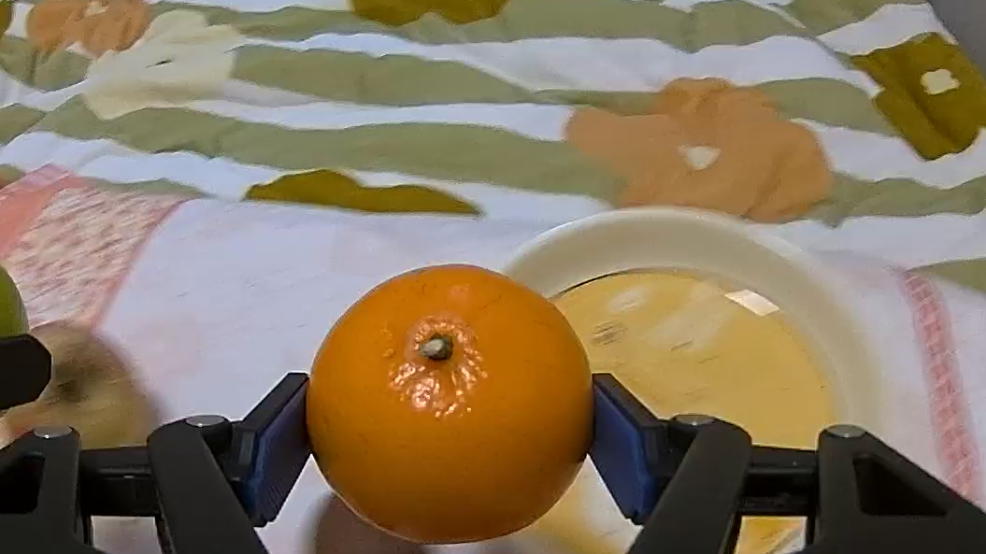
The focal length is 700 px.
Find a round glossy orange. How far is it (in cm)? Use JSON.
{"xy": [451, 399], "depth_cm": 11.4}
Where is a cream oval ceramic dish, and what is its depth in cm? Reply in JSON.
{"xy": [711, 315], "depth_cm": 32.3}
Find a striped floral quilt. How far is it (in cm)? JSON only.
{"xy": [742, 58], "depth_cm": 75.0}
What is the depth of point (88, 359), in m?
0.28
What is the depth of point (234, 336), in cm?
34.9
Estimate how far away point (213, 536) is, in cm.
6.7
